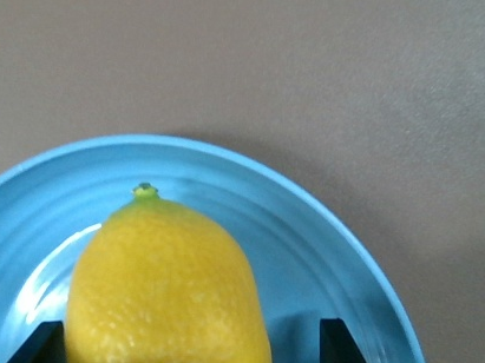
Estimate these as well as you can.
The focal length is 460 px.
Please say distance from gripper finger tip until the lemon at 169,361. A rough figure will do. Approximately 5 cm
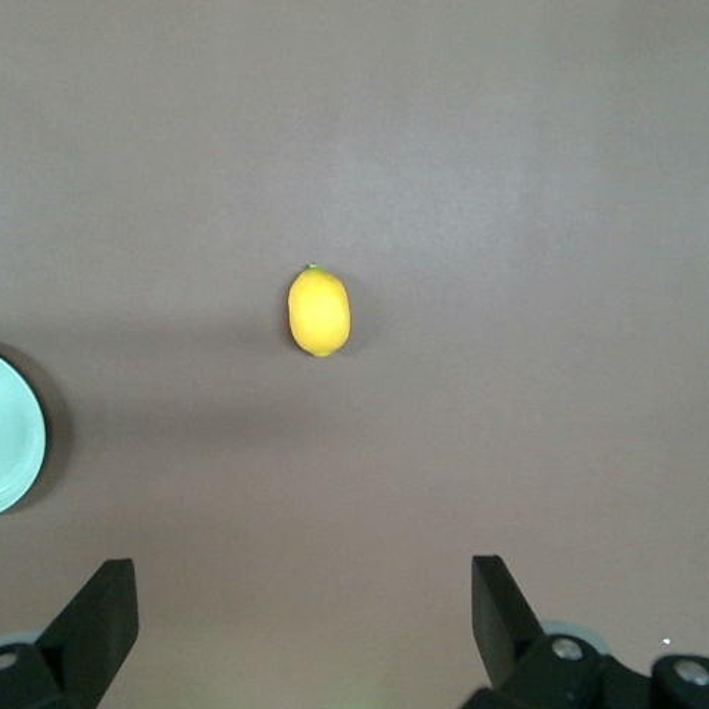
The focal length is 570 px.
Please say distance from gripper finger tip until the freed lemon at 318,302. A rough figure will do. Approximately 39 cm
